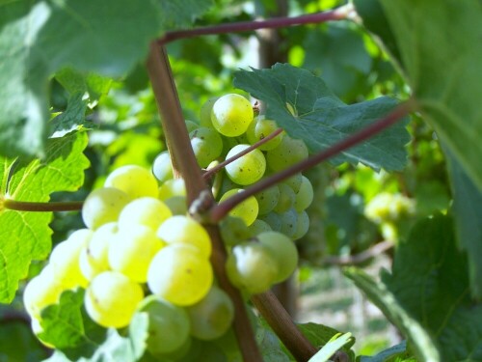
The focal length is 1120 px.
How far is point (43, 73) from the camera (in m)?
0.250
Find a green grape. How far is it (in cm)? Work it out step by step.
Pixel: (180, 274)
Endpoints: (149, 266), (212, 281)
Apparent size = √((212 − 149)² + (281 − 266)²) = 65 px
Actual size ≈ 1.4 cm
Distance = focal length × actual size / apparent size = 1120 × 1.4 / 65 = 24.1 cm
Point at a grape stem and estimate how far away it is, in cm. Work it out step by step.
Pixel: (312, 160)
Endpoints: (210, 214), (413, 106)
Apparent size = √((413 − 210)² + (214 − 106)²) = 230 px
Actual size ≈ 5.1 cm
Distance = focal length × actual size / apparent size = 1120 × 5.1 / 230 = 24.8 cm
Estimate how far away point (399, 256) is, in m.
0.283
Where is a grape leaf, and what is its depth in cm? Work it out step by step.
Pixel: (325, 116)
Endpoints: (238, 71), (406, 156)
Apparent size = √((406 − 238)² + (156 − 71)²) = 188 px
Actual size ≈ 5.8 cm
Distance = focal length × actual size / apparent size = 1120 × 5.8 / 188 = 34.6 cm
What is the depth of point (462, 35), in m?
0.247
